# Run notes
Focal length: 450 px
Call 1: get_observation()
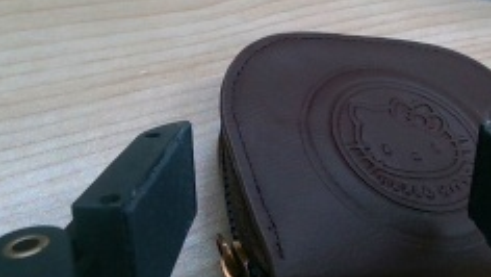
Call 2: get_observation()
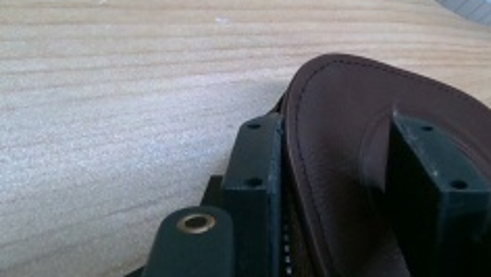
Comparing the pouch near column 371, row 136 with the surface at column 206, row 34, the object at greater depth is the surface at column 206, row 34.
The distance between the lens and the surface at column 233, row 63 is 5.8 inches.
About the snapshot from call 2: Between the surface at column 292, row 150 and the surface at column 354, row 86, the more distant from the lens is the surface at column 354, row 86.
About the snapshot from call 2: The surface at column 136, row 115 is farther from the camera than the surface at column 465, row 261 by 1.9 inches.
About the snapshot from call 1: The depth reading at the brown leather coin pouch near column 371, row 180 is 4.6 inches.
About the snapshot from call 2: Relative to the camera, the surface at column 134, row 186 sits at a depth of 4.4 inches.
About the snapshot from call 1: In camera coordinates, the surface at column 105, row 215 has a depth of 2.7 inches.
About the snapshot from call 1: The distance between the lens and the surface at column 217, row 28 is 7.2 inches.
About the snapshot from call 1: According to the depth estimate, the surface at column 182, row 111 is 6.1 inches from the camera.
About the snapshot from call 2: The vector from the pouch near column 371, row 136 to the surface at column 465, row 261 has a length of 2.0 inches.
